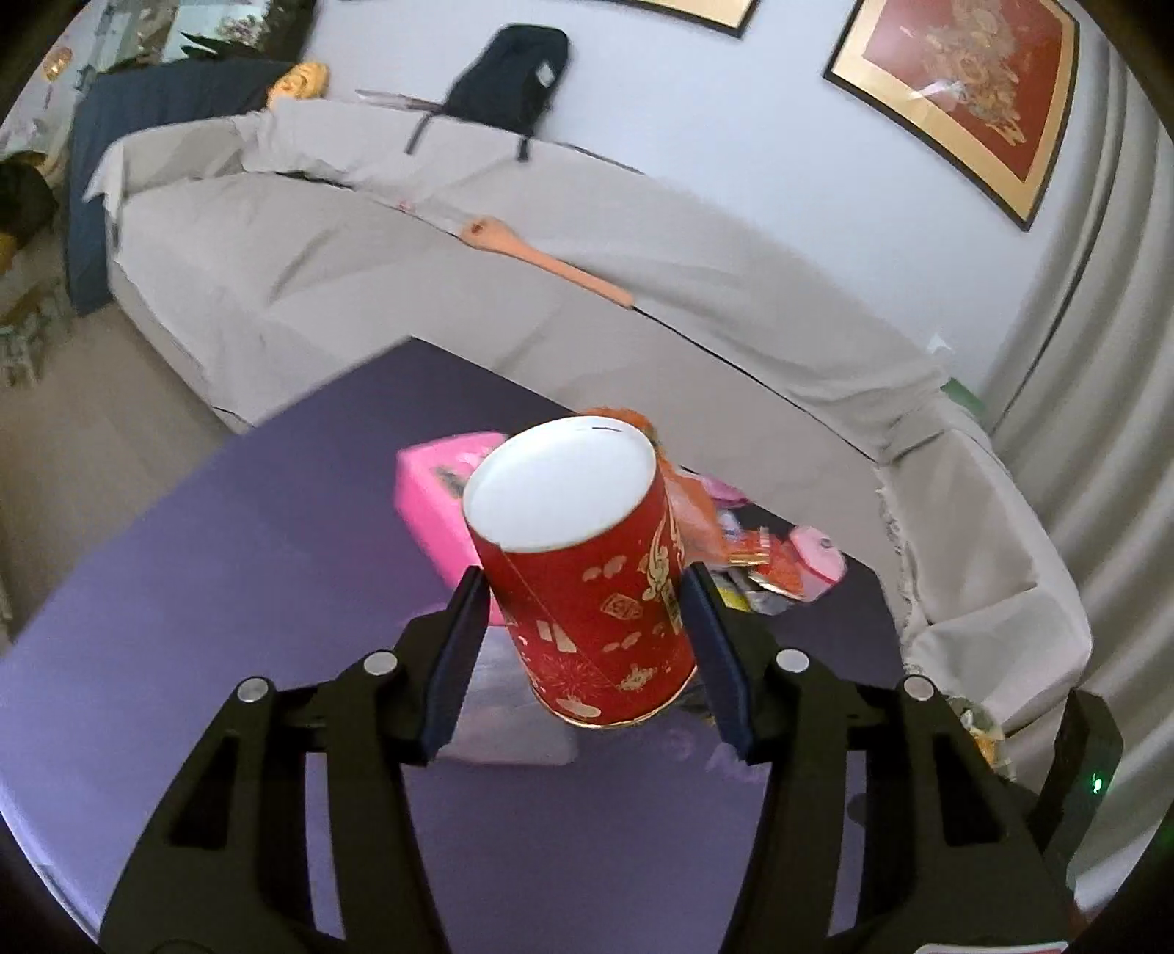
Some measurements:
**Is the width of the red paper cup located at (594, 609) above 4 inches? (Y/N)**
N

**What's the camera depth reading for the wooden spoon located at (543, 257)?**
approx. 35.5 inches

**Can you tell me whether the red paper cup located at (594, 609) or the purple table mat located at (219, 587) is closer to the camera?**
the red paper cup

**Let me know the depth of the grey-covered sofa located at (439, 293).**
approx. 25.3 inches

